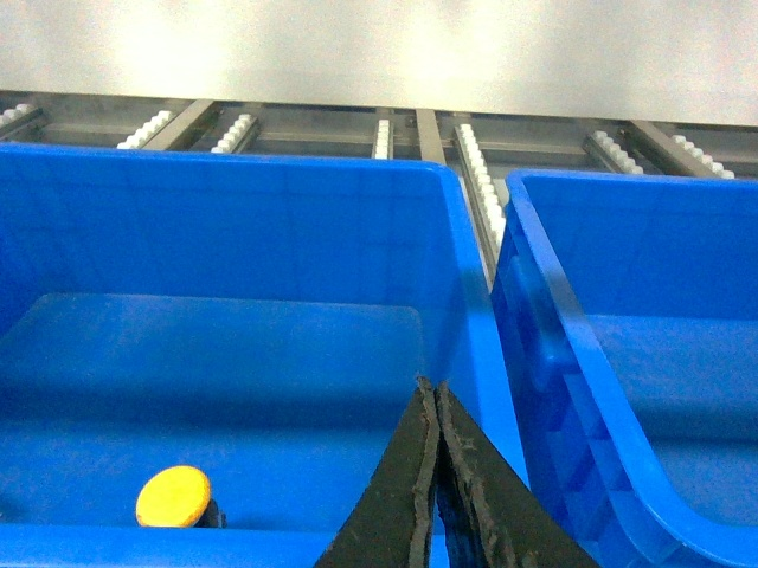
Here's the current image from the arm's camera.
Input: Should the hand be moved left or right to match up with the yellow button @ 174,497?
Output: Left
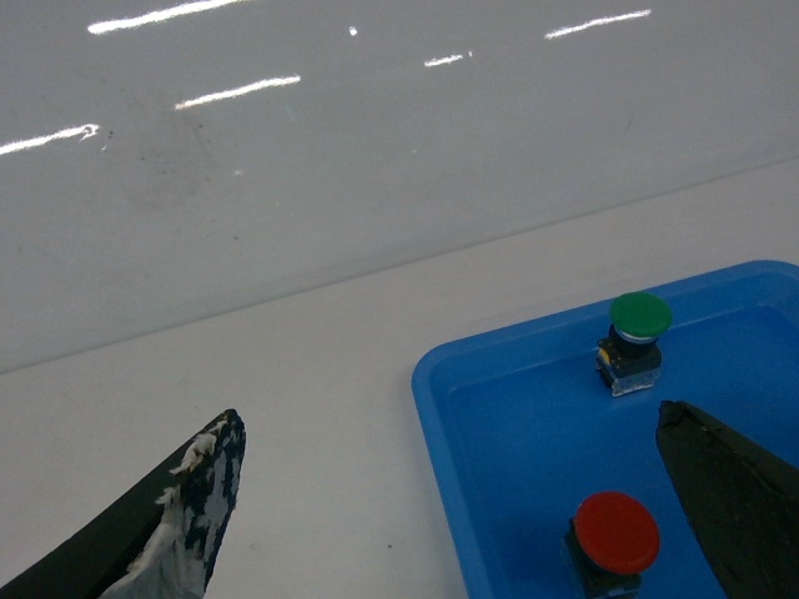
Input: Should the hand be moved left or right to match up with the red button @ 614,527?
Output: Right
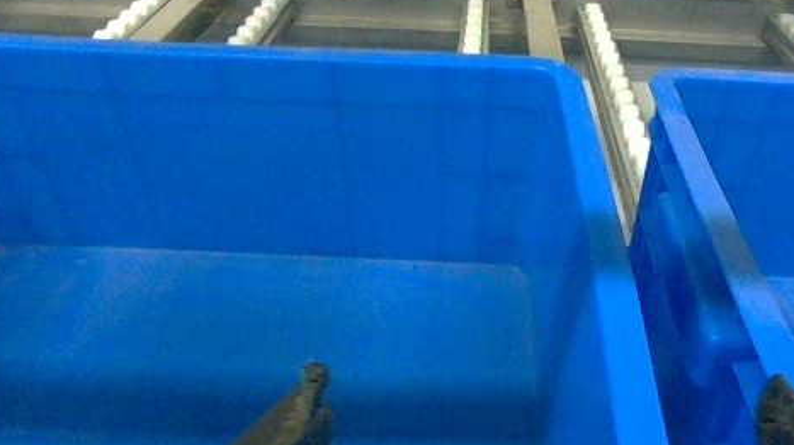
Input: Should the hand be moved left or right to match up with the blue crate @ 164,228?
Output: Left
